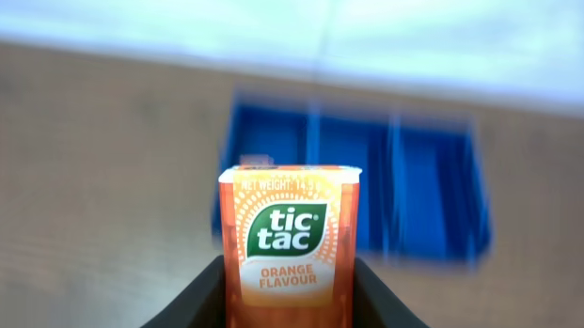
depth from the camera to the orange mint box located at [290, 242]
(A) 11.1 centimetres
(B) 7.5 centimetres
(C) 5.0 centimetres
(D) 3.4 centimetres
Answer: (B) 7.5 centimetres
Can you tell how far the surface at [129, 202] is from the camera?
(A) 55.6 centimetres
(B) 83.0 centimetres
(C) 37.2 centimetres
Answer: (C) 37.2 centimetres
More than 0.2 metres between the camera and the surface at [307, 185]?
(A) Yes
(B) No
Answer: (B) No
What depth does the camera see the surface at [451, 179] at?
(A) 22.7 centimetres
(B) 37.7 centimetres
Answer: (B) 37.7 centimetres
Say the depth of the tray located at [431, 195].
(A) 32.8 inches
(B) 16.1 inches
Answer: (B) 16.1 inches
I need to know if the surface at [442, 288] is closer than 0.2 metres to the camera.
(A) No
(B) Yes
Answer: (A) No
